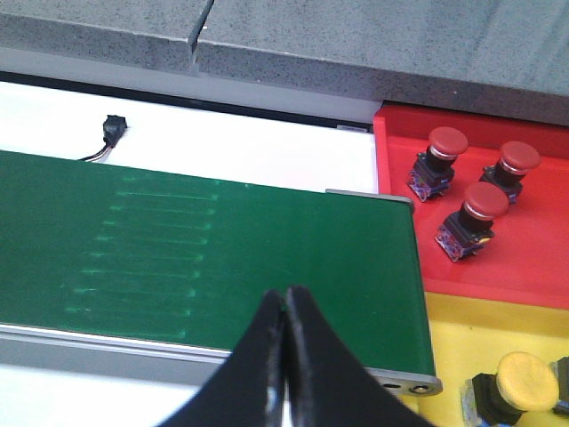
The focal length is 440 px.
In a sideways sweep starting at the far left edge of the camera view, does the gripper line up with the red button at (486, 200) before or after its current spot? after
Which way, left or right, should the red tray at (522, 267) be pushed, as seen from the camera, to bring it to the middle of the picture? left
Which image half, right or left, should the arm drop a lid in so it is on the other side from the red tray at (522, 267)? left
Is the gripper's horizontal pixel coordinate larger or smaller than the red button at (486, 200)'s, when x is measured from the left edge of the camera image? smaller
